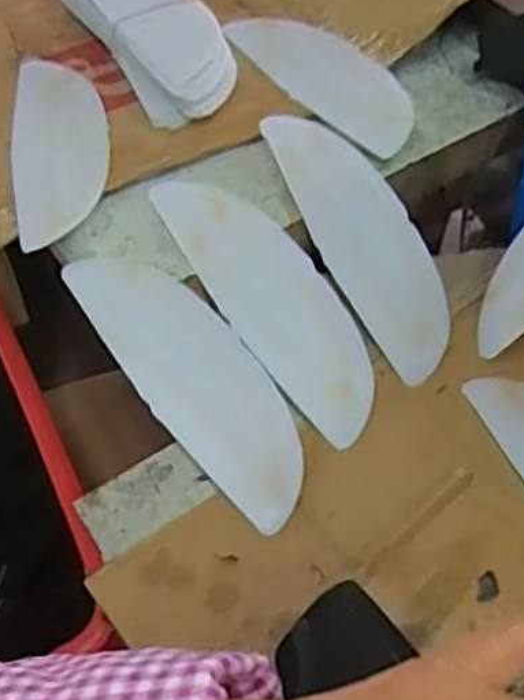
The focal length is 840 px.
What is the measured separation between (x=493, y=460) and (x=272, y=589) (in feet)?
0.514

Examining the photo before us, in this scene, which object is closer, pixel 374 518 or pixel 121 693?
pixel 121 693

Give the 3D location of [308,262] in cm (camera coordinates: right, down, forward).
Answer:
(3.2, -5.9, 58.1)

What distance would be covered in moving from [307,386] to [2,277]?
74.7cm

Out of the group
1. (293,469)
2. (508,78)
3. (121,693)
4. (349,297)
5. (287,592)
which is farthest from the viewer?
(508,78)

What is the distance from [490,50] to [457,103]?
0.174 ft

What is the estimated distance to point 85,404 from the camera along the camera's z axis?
1.024m

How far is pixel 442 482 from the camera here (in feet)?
1.656

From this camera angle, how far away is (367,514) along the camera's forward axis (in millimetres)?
504

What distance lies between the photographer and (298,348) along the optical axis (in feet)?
1.850

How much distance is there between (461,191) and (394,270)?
0.466 ft

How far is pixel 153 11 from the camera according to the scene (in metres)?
0.713

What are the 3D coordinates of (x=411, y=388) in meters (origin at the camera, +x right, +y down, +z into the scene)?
(0.102, 0.027, 0.565)

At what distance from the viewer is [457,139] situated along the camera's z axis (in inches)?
25.52

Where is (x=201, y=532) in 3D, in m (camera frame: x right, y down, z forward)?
(-0.037, 0.112, 0.507)

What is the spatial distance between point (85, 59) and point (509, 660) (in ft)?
2.208

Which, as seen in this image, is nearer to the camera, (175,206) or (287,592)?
(287,592)

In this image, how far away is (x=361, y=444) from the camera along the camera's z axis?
541 millimetres

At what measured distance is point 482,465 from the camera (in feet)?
1.664

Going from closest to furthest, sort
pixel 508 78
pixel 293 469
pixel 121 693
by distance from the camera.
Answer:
1. pixel 121 693
2. pixel 293 469
3. pixel 508 78

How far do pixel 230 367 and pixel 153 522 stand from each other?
0.113 m

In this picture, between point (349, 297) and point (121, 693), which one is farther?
point (349, 297)

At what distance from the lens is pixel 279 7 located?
753mm
